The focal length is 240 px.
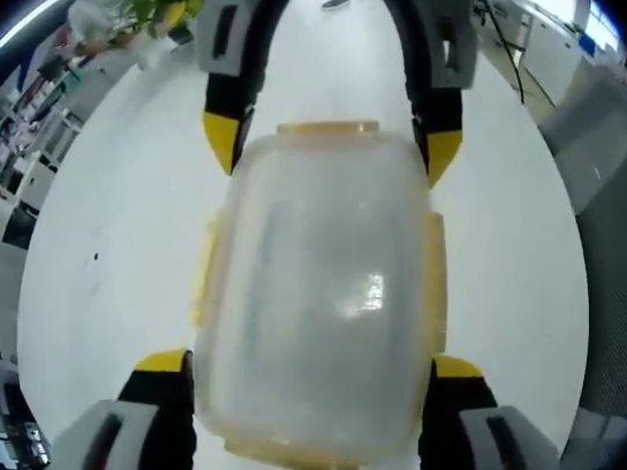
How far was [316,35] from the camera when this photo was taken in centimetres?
34.2

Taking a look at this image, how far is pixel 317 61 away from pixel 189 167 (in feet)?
0.772

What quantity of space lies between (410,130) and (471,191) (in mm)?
85

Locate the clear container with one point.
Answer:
[317, 303]

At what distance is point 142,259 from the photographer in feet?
0.700

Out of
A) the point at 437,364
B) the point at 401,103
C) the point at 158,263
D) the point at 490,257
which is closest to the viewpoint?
the point at 437,364

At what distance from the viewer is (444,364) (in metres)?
0.081

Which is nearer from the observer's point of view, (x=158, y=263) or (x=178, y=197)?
(x=158, y=263)

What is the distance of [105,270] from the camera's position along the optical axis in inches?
8.74

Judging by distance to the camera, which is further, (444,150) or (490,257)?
(490,257)

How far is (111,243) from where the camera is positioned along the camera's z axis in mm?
235

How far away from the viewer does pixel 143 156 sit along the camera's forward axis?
28.6 centimetres

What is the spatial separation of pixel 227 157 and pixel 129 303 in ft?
0.659

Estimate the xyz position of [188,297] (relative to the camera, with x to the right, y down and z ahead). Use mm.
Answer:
(-109, 54, 188)

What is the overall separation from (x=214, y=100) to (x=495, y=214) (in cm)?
22.1

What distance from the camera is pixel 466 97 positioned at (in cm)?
22.6

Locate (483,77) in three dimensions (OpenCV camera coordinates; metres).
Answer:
(0.256, -0.241, 0.242)

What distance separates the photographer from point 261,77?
0.094 m
